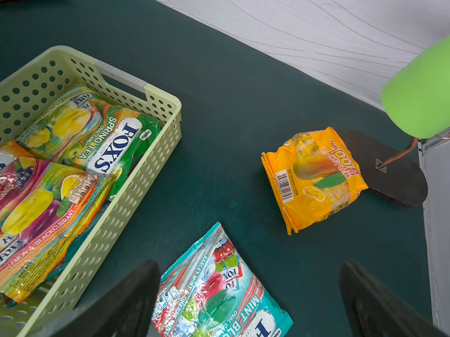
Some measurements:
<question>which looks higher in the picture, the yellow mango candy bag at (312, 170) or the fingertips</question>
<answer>The yellow mango candy bag at (312, 170) is higher in the picture.</answer>
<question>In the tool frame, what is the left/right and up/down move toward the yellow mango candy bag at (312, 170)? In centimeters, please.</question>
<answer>It's 11.7 centimeters right and 7.2 centimeters down.</answer>
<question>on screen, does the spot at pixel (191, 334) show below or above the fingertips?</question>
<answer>The spot at pixel (191, 334) appears below the fingertips in the picture.</answer>
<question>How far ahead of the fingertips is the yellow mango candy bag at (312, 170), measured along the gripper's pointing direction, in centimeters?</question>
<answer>Around 23.9 centimeters forward.</answer>
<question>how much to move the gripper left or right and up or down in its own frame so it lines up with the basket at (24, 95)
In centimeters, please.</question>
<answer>Shift 31.5 centimeters left and 5.1 centimeters up.</answer>
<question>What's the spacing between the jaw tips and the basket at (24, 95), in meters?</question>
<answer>0.383 meters from the fingertips.</answer>
